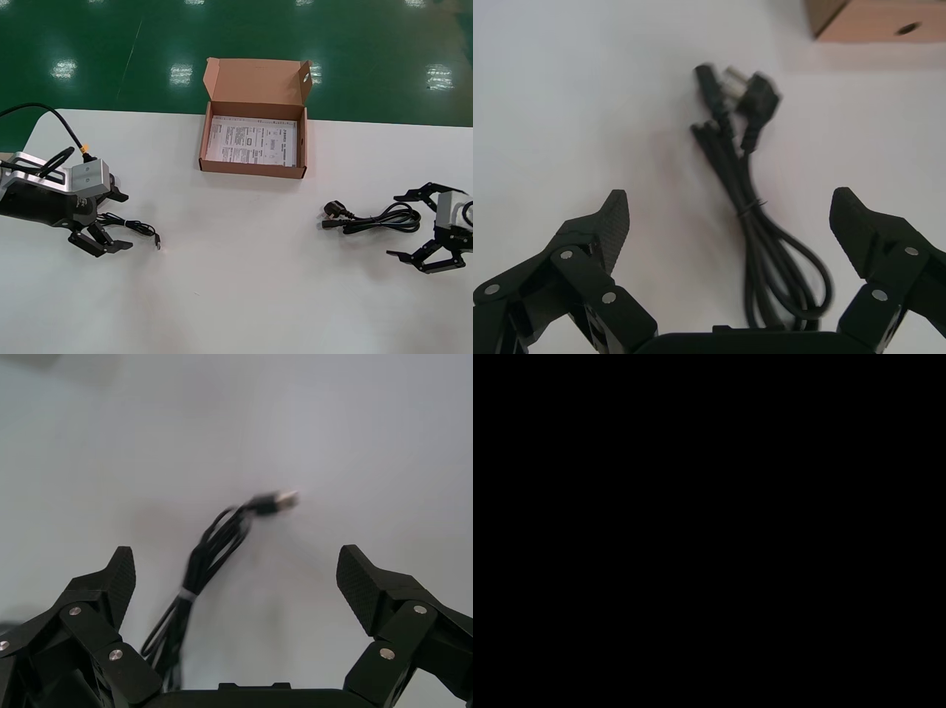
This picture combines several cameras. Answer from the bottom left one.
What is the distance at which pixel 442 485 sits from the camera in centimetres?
25.2

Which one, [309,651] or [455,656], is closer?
[455,656]

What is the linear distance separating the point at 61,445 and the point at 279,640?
0.23 meters

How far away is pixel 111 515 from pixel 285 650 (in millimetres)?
163

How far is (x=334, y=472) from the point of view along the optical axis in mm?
253

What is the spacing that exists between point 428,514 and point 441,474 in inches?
1.31

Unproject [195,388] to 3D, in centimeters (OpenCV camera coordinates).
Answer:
(-3.4, -11.7, 26.2)

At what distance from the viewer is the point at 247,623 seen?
23.2cm

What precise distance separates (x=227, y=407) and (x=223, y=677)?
8.16 inches

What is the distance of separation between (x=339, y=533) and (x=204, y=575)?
0.10 meters

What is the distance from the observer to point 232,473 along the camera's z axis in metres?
0.25

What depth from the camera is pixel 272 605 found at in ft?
0.77

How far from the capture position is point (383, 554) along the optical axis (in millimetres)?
242

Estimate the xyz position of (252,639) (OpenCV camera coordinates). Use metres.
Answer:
(0.011, 0.078, 0.231)

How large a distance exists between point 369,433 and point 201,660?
215mm

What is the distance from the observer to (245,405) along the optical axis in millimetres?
261

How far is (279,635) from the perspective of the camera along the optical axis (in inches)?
9.12

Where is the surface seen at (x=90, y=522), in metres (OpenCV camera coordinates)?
(-0.112, -0.007, 0.239)

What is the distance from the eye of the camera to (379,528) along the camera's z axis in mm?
246

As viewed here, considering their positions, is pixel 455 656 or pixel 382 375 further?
pixel 382 375
